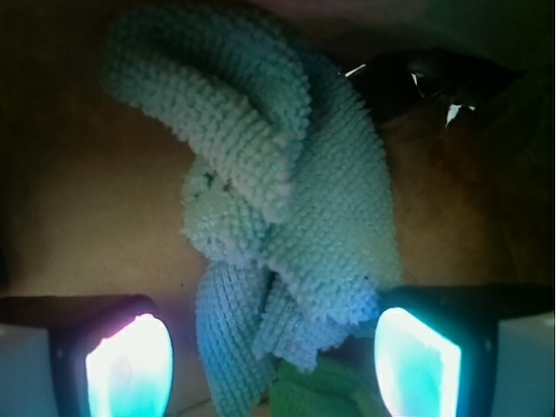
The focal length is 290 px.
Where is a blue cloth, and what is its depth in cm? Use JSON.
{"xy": [292, 287], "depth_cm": 5.9}
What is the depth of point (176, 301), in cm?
8.3
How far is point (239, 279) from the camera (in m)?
0.062
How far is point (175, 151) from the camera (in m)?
0.075
